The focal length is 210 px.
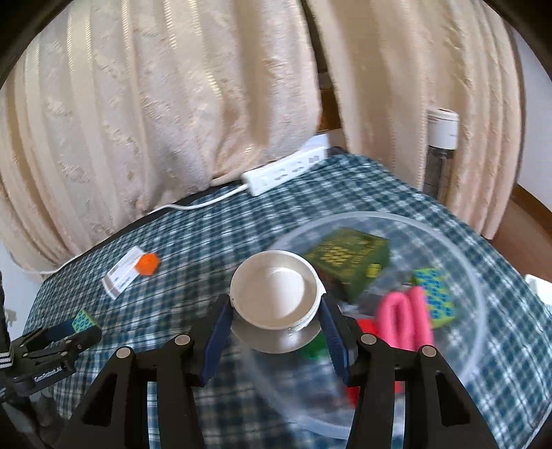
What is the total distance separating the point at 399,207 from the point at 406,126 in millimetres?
253

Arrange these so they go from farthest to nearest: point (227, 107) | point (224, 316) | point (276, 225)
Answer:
point (227, 107) > point (276, 225) > point (224, 316)

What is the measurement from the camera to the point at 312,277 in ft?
0.389

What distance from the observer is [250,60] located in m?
0.309

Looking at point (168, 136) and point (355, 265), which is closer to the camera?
point (355, 265)

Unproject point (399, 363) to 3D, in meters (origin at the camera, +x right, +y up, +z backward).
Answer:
(0.049, -0.048, -0.064)

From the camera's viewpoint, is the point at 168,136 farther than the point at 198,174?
No

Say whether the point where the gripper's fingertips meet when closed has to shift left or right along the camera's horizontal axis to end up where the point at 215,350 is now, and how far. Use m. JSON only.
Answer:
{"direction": "left", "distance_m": 0.028}

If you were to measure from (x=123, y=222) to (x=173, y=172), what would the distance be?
0.234 m

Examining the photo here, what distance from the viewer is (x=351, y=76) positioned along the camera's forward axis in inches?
14.66

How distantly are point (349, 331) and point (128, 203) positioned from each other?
55.6 cm

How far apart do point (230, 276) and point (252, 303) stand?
0.153 m

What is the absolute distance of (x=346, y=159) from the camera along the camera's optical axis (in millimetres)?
418

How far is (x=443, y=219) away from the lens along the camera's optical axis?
0.231 metres

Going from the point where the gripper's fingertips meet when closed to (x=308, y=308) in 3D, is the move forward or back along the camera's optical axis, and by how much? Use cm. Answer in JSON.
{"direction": "back", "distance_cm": 2.0}

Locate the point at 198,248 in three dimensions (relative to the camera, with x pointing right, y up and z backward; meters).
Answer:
(-0.126, -0.009, -0.321)

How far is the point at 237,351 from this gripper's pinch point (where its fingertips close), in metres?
0.094

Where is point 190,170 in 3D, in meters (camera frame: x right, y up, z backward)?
(-0.179, 0.149, -0.396)

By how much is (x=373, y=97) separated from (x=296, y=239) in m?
0.426

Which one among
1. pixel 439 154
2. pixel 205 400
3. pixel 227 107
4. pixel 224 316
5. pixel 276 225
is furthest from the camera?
pixel 439 154

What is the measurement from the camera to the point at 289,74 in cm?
27.1

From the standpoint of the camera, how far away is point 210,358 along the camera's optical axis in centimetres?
7.4

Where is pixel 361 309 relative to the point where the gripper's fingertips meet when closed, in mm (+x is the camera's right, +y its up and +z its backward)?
(76, -25, -50)

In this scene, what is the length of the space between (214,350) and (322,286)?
6.9 centimetres

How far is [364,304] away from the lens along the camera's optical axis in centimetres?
18.2

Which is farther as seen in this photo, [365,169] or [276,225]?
[365,169]

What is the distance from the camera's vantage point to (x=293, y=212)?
331mm
